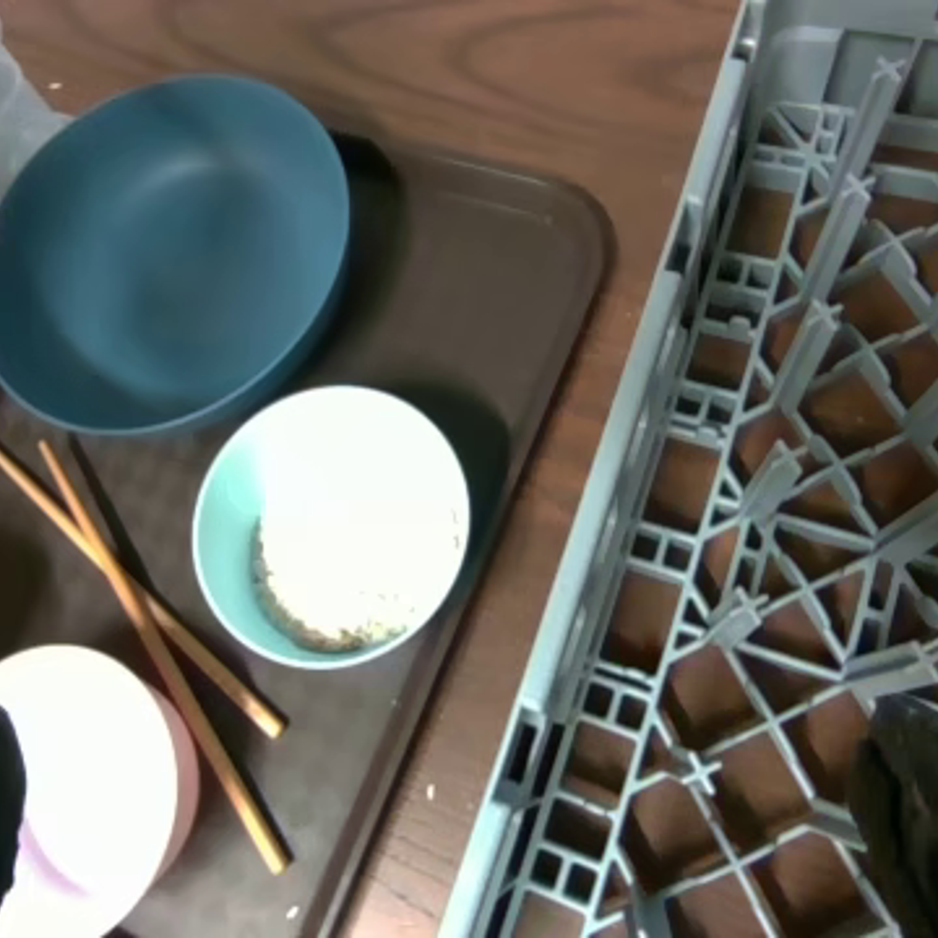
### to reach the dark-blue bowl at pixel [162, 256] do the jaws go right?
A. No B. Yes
A

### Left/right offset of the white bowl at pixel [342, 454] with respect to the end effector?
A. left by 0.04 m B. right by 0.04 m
A

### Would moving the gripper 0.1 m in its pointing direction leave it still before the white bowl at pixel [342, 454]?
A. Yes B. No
A

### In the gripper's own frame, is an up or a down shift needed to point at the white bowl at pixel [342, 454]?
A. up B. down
B

